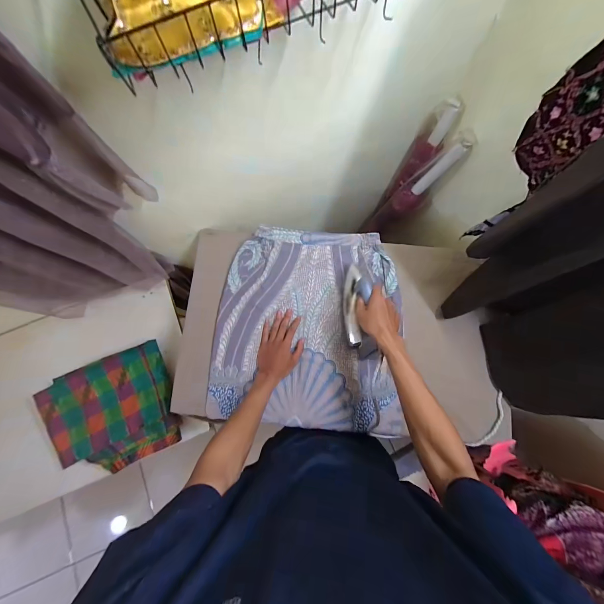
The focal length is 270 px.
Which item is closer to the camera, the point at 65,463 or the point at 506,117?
the point at 506,117

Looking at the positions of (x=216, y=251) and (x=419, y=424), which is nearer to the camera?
(x=419, y=424)

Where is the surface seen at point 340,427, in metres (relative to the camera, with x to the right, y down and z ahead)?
(0.086, 0.283, 0.618)

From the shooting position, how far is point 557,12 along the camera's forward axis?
1.463 ft

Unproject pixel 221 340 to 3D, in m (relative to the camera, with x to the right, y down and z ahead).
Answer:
(-0.196, 0.092, 0.664)

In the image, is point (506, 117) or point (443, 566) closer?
point (443, 566)

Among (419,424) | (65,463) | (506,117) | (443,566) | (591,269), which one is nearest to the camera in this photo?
(443,566)

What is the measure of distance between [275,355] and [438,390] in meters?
0.434

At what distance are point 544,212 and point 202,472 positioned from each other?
614mm

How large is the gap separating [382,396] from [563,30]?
0.734 m

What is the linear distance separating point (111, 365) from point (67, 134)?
555mm

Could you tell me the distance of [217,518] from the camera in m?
0.320

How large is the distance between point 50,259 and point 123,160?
1.144 ft

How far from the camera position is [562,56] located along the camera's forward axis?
471 mm

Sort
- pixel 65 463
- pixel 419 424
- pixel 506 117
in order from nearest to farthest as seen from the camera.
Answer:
pixel 419 424, pixel 506 117, pixel 65 463

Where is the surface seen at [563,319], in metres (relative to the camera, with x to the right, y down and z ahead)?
(0.504, 0.034, 0.527)

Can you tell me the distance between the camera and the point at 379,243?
707 mm

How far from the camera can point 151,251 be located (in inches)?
27.71

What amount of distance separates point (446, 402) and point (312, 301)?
0.425 meters

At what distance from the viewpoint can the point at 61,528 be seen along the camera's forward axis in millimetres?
1354

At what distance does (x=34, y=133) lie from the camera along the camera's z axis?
344 millimetres

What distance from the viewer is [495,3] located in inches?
19.60

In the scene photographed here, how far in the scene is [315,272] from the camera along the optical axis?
2.301 feet
